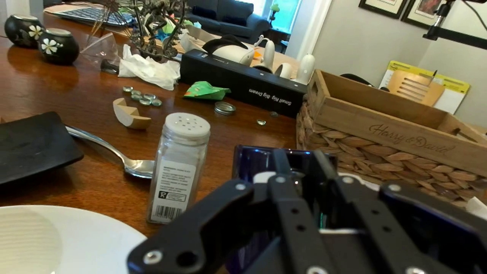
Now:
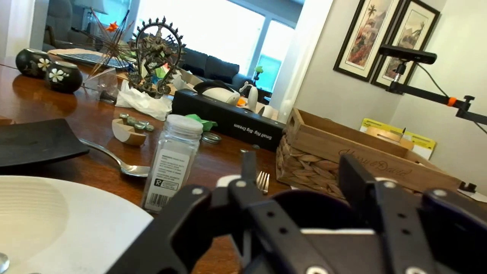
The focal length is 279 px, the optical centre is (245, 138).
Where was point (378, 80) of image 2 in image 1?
[410, 16]
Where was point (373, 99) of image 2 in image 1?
[403, 39]
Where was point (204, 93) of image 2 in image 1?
[214, 53]
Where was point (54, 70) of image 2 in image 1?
[46, 40]
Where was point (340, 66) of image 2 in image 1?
[366, 2]
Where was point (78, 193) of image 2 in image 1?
[71, 219]
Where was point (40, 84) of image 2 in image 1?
[35, 55]
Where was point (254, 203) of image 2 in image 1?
on the gripper
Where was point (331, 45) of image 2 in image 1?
out of view
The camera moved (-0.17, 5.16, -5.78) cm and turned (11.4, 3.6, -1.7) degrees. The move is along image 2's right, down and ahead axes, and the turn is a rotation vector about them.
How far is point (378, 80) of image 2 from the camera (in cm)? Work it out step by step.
Same point in image 1: (410, 16)
Lens distortion: small
Corrected for the turn = (410, 16) rotated by (-11.4, -3.6, 1.7) degrees = (381, 85)
Parallax in y = 85 - 80 = 5 px, too small to triangulate
Depth ≈ 259.3 cm
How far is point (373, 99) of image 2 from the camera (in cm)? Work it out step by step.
Same point in image 1: (403, 39)
Lens distortion: small
Corrected for the turn = (403, 39) rotated by (-11.4, -3.6, 1.7) degrees = (376, 104)
Parallax in y = 104 - 99 = 5 px, too small to triangulate
Depth ≈ 267.0 cm
